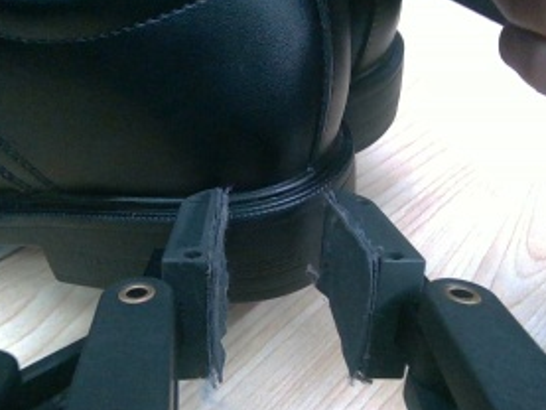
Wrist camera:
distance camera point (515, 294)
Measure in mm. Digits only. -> 204
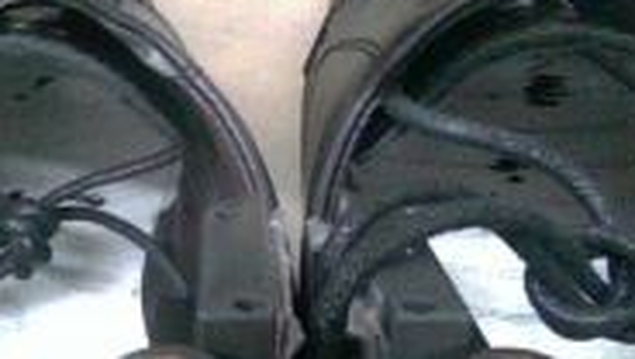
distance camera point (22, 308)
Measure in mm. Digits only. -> 205
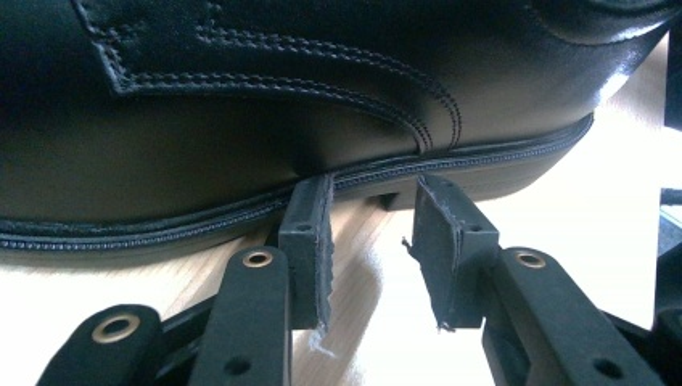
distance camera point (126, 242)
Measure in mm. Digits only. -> 87
